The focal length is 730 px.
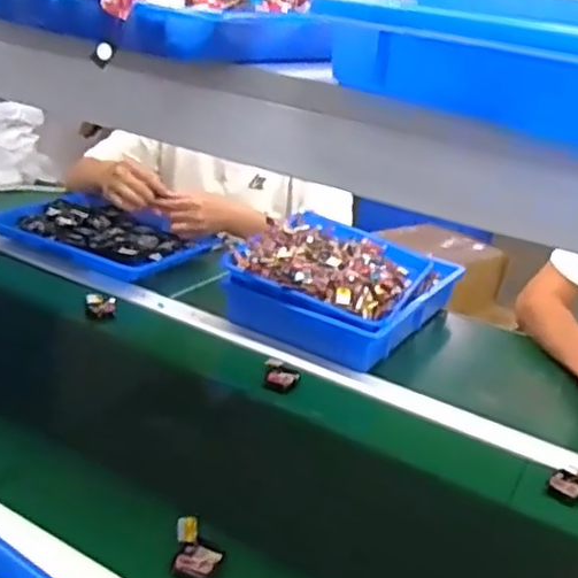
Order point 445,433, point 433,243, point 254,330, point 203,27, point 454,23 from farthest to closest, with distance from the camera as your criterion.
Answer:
point 433,243
point 254,330
point 445,433
point 203,27
point 454,23

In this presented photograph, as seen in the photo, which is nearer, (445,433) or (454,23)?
(454,23)

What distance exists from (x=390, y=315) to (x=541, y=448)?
0.250 metres

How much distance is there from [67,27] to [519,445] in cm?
63.8

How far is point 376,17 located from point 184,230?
0.847 metres

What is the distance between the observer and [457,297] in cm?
258.6

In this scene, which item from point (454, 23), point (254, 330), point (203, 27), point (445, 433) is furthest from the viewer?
point (254, 330)

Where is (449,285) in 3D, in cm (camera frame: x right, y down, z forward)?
(24.4, -0.7, 110.3)

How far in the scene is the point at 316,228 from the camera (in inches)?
45.09

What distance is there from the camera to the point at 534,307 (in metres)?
1.060

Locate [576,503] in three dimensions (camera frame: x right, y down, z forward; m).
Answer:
(0.290, 0.215, 0.745)

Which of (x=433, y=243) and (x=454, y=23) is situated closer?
(x=454, y=23)

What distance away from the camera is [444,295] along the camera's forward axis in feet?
3.639

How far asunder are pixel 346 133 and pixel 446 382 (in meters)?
0.734

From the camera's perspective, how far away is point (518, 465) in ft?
2.606

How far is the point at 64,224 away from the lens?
1.161 m

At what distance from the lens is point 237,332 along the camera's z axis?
996mm

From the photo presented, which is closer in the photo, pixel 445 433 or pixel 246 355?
pixel 445 433

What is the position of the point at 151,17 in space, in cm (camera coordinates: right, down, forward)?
(-6.8, -13.5, 35.7)

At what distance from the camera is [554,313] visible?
103.9 centimetres

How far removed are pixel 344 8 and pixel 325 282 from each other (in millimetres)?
619

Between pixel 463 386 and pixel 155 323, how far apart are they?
3.863 ft

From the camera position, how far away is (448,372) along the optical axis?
3.516ft
